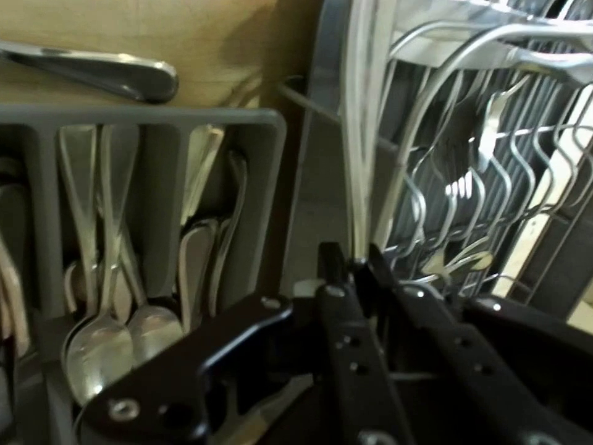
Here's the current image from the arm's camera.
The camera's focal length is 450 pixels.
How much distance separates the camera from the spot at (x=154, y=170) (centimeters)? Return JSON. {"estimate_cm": 24.9}
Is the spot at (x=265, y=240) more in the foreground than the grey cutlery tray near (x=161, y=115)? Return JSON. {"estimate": false}
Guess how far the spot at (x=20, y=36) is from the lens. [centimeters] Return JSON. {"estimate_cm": 19.6}
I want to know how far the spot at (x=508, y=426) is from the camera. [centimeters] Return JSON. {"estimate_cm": 7.4}
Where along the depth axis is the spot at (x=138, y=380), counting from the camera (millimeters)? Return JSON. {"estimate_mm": 89}
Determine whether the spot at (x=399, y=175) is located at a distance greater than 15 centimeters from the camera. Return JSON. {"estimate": true}
